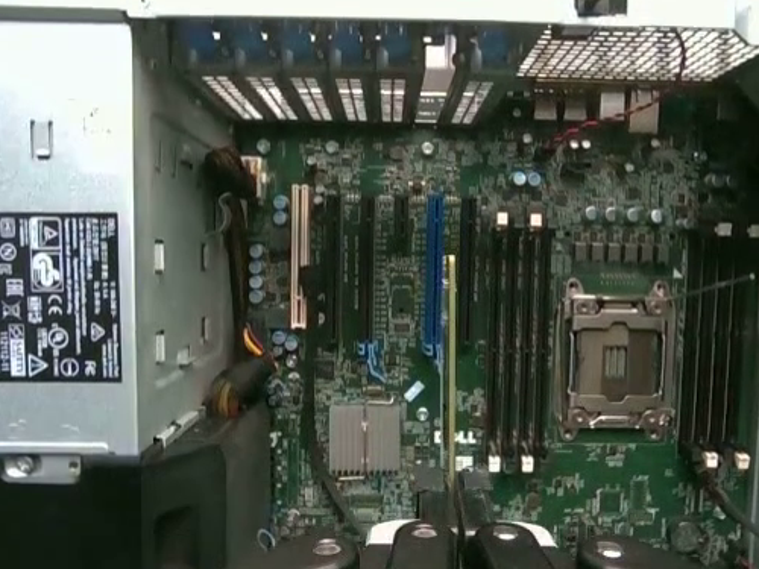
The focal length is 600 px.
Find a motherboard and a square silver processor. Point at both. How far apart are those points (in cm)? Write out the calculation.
Motherboard: at (504, 304), depth ≈ 37.4 cm
Square silver processor: at (615, 342), depth ≈ 37.6 cm
Offset in the image plane ≈ 7.4 cm
Depth offset = 37.6 − 37.4 = 0.2 cm
Straight-line distance = √(offset in the image plane² + depth offset²) = √(7.4² + 0.2²) = 7.4 cm
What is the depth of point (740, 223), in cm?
36.3
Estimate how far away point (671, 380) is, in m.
0.38
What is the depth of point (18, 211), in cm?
22.1
